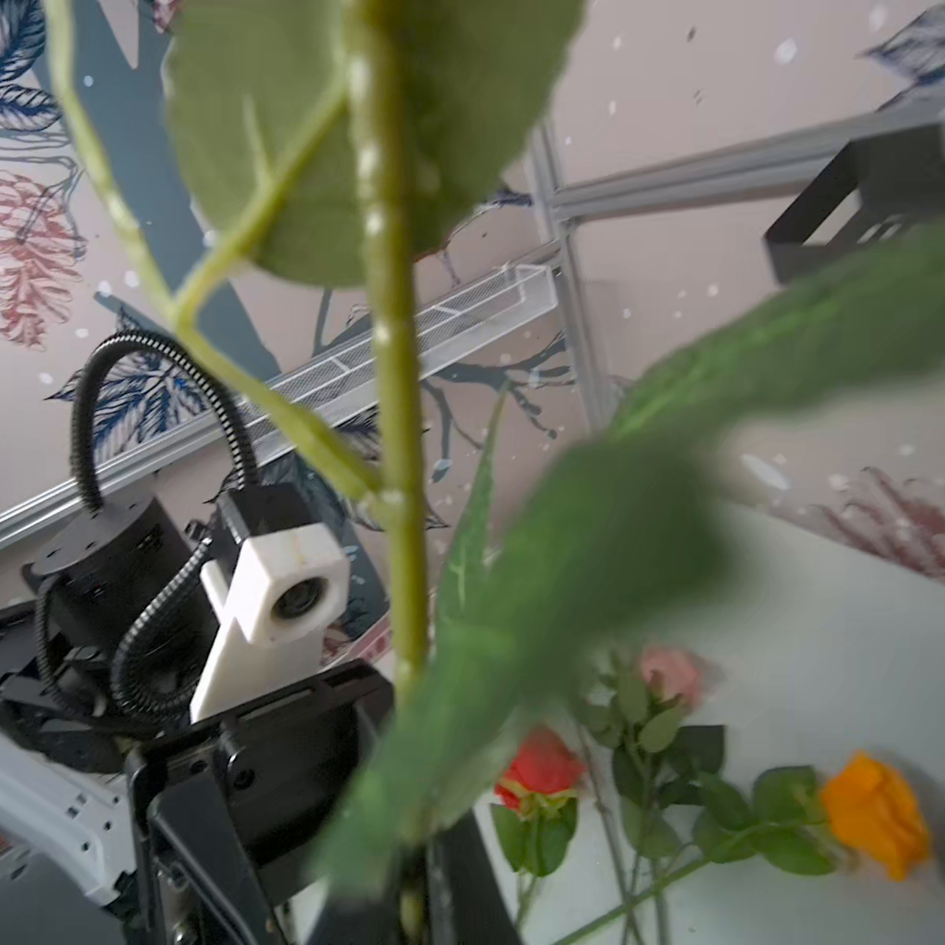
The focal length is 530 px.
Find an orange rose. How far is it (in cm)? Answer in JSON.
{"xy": [869, 802], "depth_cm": 37.6}
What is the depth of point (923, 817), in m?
0.400
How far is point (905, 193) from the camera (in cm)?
40.9
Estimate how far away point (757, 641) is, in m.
0.563
